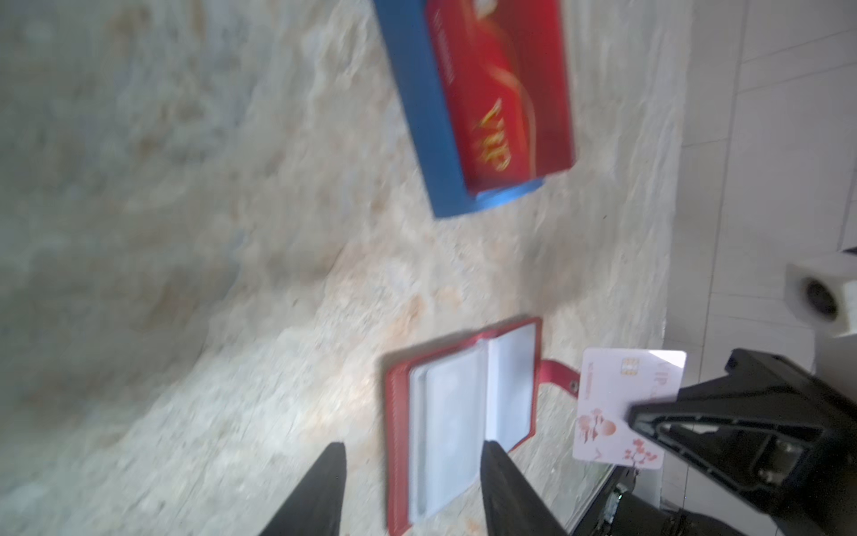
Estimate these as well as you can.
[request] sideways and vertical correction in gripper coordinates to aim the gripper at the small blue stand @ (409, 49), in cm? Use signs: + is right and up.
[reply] (-0.1, 11.6)
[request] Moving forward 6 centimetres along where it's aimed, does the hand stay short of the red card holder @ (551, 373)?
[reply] yes
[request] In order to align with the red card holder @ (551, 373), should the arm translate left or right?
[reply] right
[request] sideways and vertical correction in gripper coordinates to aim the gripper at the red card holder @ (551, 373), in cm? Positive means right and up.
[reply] (12.5, -9.8)
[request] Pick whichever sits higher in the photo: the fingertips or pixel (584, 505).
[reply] the fingertips
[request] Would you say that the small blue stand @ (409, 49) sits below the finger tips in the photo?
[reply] no
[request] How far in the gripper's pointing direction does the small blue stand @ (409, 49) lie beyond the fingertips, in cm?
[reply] 10.5
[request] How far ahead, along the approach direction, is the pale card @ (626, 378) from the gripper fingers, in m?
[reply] 0.092
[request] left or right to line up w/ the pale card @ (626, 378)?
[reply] right
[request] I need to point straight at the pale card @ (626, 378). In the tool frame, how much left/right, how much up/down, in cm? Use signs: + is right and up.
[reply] (14.7, -5.8)
